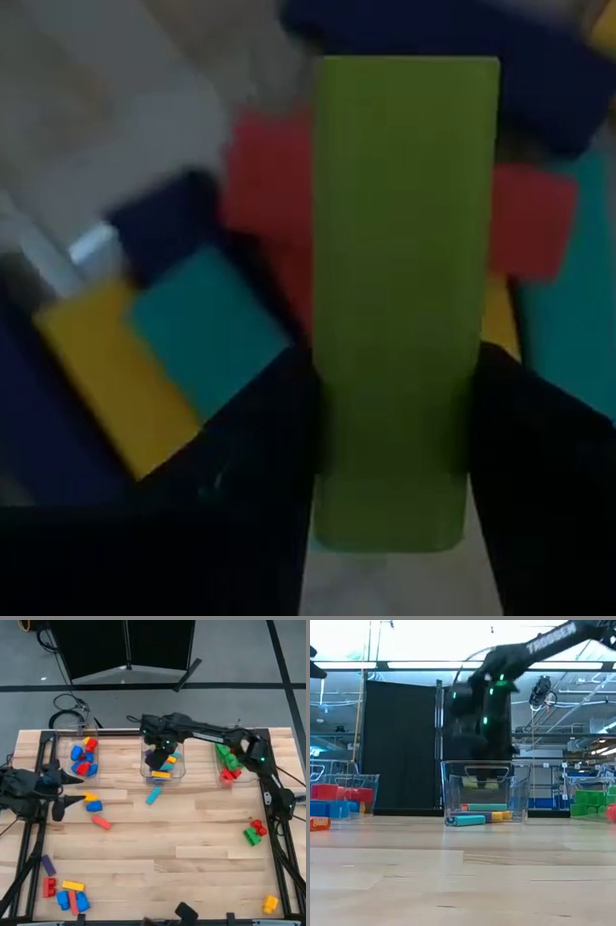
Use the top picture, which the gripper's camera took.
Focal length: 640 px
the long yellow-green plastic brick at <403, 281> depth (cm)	8.8
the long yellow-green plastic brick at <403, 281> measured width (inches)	0.9
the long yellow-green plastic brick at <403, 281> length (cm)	7.2
